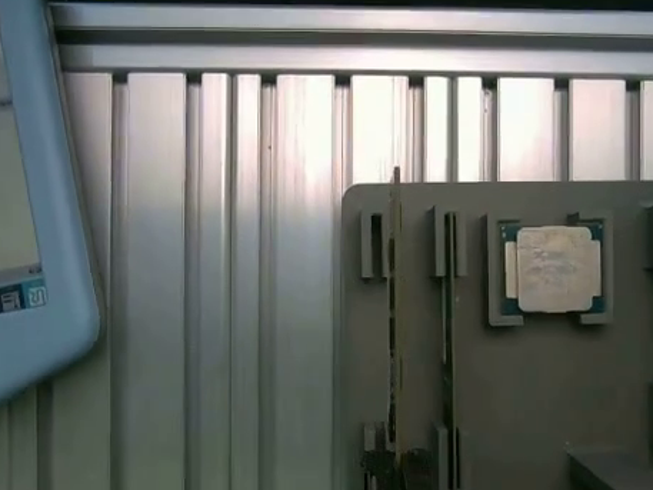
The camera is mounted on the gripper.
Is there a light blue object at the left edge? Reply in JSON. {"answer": "yes"}
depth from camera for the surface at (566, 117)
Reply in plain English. About 30.5 centimetres.
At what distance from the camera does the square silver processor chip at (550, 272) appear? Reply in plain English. About 27.6 centimetres.
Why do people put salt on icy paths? To melt the ice
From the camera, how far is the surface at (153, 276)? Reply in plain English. About 30.5 centimetres from the camera.
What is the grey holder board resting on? A ridged metal surface
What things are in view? A processor chip, thin upright boards in a grey holder, a ridged metal surface and part of a light blue device with a screen.
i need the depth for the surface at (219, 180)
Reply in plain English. It's 30.9 centimetres away.
